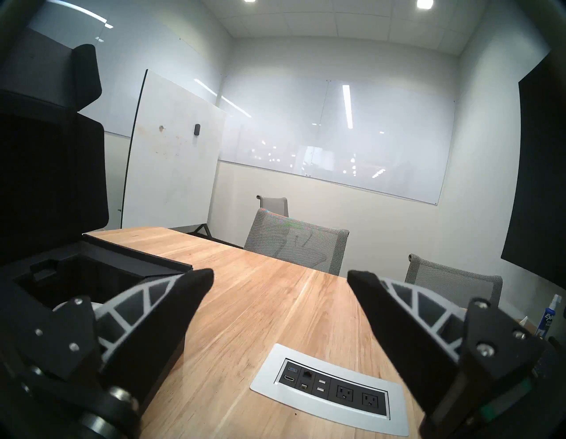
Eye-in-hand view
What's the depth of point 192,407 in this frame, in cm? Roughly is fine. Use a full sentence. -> Point 192,407 is at a depth of 23 cm.
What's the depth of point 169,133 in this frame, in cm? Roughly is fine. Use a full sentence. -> Point 169,133 is at a depth of 200 cm.
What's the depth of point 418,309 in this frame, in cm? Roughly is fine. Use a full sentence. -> Point 418,309 is at a depth of 7 cm.
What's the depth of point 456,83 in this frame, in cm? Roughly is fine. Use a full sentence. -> Point 456,83 is at a depth of 198 cm.
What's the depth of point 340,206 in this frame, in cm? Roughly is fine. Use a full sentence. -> Point 340,206 is at a depth of 249 cm.
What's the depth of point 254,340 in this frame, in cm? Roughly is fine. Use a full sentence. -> Point 254,340 is at a depth of 39 cm.
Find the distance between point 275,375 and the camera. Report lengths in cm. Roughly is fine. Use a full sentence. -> Point 275,375 sits 32 cm from the camera.
